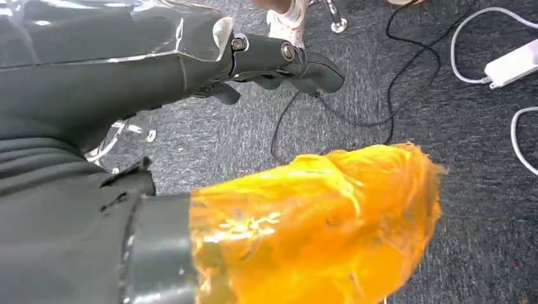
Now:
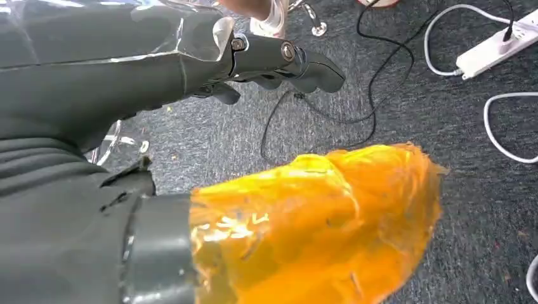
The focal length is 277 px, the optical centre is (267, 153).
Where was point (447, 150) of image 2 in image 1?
[468, 162]
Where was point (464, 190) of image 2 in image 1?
[484, 206]
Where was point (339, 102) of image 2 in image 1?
[356, 103]
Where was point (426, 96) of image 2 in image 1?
[449, 103]
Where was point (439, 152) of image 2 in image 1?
[459, 164]
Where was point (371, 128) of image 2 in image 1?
[388, 133]
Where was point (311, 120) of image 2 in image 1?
[325, 120]
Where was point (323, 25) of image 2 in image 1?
[343, 21]
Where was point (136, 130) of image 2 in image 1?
[144, 119]
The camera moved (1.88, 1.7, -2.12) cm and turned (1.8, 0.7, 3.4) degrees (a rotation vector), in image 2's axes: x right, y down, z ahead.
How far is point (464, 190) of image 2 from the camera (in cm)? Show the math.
Same point in image 1: (484, 206)
Lens distortion: small
Without the rotation = (484, 206) rotated by (-1.8, -0.7, -3.4) degrees = (483, 202)
Parallax in x = 483 − 464 = 19 px
Pixels from centre = 483 − 267 = 216 px
Depth = (focal length × move right − pixels from centre × move ahead) ÷ parallax = (277 × 1.88 − 216 × (-2.12)) ÷ 19 = (520.76 − (-457.92)) ÷ 19 = 978.68 ÷ 19 = 51.5 cm
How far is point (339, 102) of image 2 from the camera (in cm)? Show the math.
Same point in image 1: (356, 103)
Lens distortion: small
Without the rotation = (356, 103) rotated by (-1.8, -0.7, -3.4) degrees = (349, 107)
Parallax in x = 349 − 339 = 10 px
Pixels from centre = 349 − 267 = 82 px
Depth = (focal length × move right − pixels from centre × move ahead) ÷ parallax = (277 × 1.88 − 82 × (-2.12)) ÷ 10 = (520.76 − (-173.84)) ÷ 10 = 694.6 ÷ 10 = 69.5 cm
